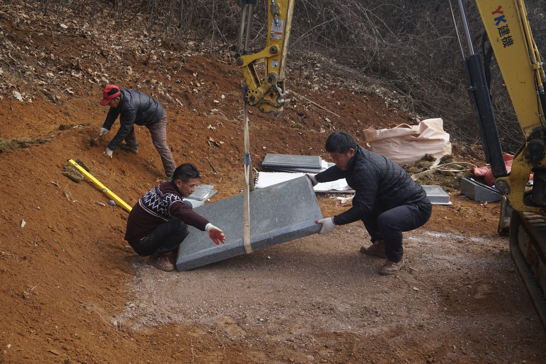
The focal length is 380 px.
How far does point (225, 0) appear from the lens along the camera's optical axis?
10742 mm

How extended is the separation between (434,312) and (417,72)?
939 centimetres

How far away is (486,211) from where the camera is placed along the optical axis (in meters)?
5.44

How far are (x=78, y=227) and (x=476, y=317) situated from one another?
12.5 ft

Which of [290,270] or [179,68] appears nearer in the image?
[290,270]

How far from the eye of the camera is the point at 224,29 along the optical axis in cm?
1092

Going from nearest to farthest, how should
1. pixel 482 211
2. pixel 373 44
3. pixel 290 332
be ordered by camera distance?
1. pixel 290 332
2. pixel 482 211
3. pixel 373 44

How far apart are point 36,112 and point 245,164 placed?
4.76 metres

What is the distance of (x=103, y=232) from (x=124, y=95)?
2.28 meters

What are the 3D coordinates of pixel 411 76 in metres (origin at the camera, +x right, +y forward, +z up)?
(3.92, 10.78, 2.98)

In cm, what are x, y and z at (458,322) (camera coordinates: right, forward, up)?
(144, 297, -110)

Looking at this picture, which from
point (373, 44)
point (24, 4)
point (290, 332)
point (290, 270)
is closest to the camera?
point (290, 332)

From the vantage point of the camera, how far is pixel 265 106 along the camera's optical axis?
4039 mm

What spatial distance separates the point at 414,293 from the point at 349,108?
22.9 ft

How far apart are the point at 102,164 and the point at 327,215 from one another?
332cm

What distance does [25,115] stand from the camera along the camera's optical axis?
6465mm

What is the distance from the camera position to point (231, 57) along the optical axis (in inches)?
409

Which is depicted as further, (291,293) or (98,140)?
(98,140)

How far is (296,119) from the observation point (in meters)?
9.07

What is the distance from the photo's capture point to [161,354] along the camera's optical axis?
8.68 feet

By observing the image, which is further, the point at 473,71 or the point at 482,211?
the point at 482,211

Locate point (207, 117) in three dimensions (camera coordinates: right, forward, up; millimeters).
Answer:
(-1380, 8031, 1351)

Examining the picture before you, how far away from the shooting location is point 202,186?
6.07m
